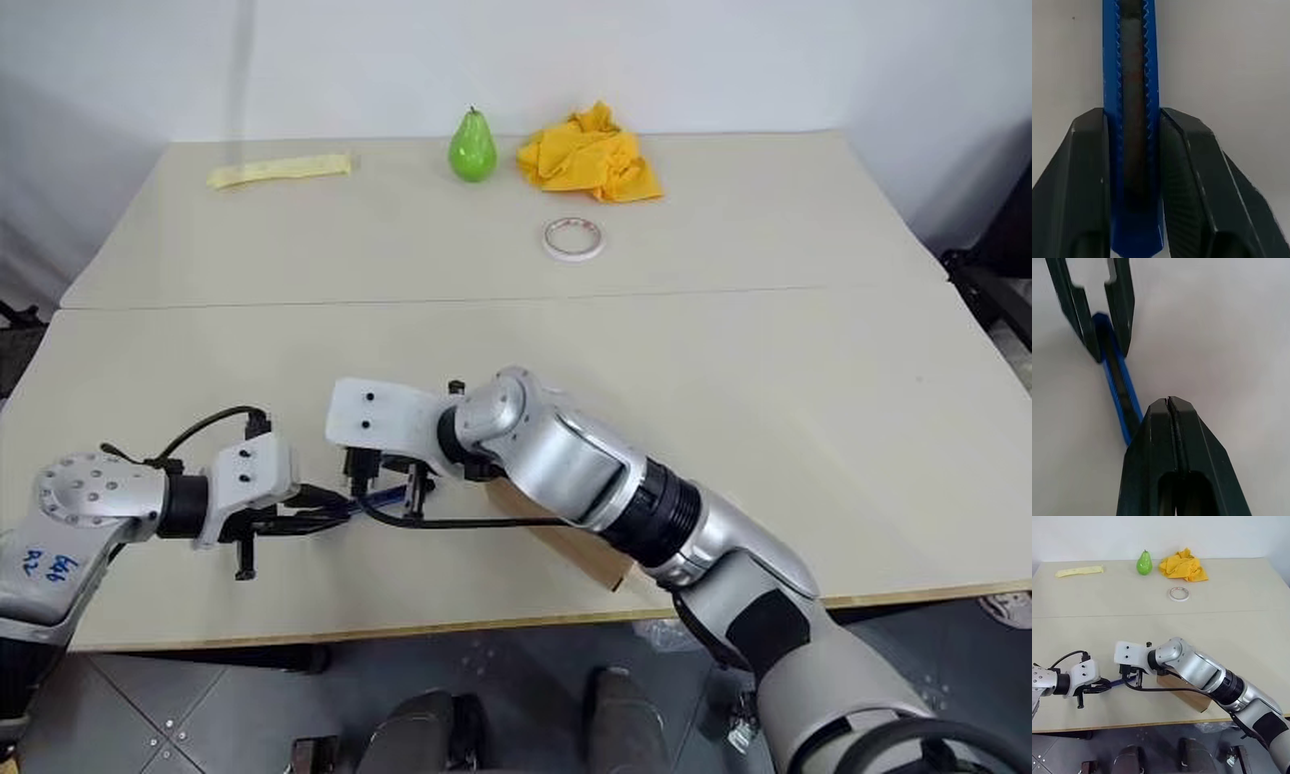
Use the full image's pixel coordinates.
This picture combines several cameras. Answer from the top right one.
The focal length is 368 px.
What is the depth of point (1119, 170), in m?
0.090
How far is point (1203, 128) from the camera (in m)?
0.078
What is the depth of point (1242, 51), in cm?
10.5
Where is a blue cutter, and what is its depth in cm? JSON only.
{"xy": [1129, 57], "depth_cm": 9.5}
